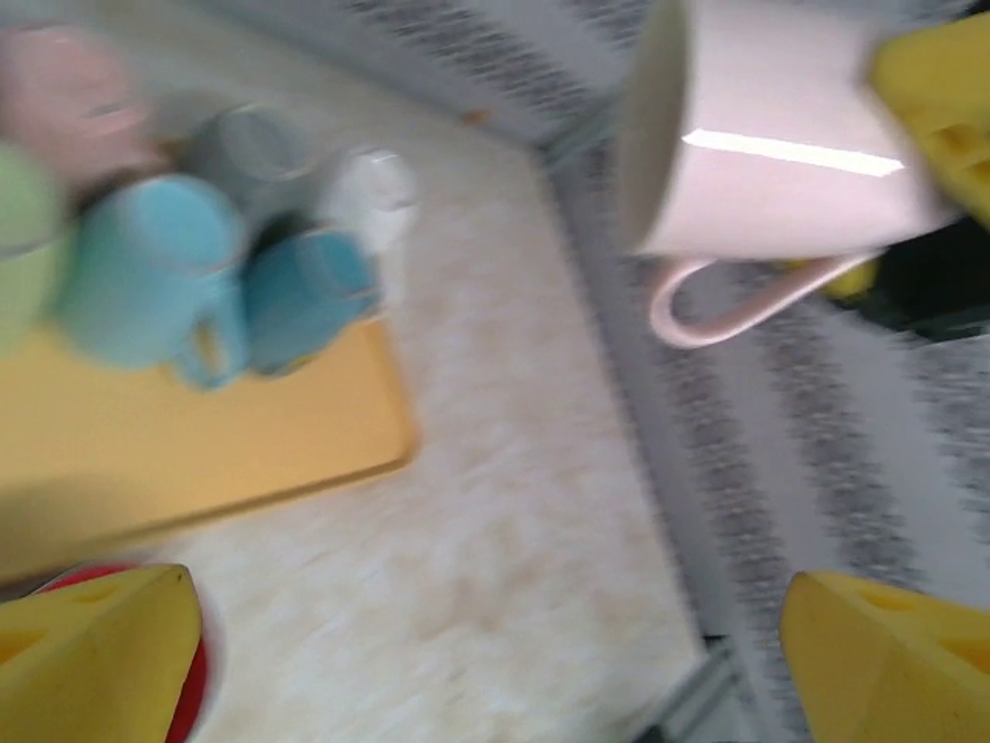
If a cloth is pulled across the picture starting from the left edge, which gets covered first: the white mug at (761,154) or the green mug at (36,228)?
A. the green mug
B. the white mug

A. the green mug

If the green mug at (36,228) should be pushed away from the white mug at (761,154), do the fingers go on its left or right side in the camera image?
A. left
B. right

B. right

